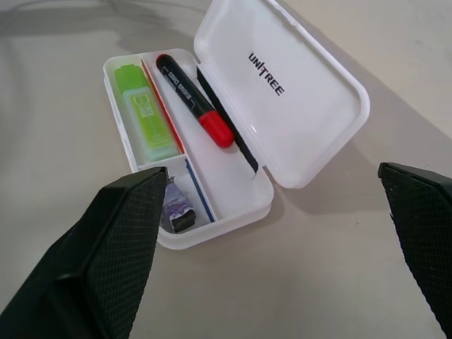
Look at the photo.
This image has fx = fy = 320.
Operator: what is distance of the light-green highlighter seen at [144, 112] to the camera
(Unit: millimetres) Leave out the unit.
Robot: 266
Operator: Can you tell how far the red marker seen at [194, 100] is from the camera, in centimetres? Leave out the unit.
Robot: 27.8
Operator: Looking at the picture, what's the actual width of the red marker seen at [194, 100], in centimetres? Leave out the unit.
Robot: 1.8
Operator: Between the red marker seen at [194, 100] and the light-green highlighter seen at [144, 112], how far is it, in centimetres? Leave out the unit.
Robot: 4.4
